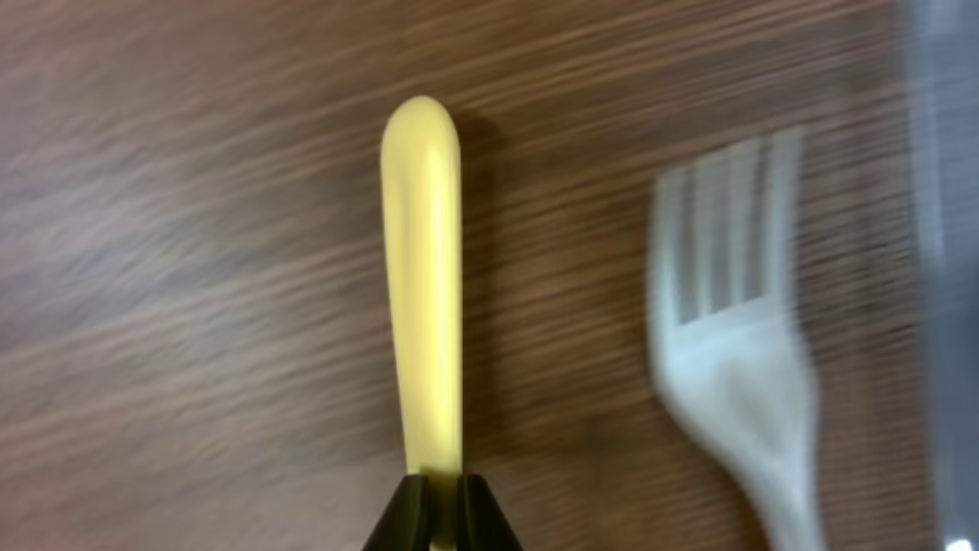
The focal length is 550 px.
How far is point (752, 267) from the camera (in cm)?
10.5
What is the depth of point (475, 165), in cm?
10.4
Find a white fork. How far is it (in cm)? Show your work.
Pixel: (730, 365)
Edges: (656, 382), (812, 369)
Apparent size = sqrt((812 - 656)^2 + (382 - 369)^2) = 157 px
Physical size: about 3.1 cm
Distance from the camera = focal length * physical size / apparent size = 550 * 3.1 / 157 = 10.9 cm
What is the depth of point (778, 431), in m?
0.109
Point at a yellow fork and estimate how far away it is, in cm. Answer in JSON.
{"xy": [437, 378], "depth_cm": 9.4}
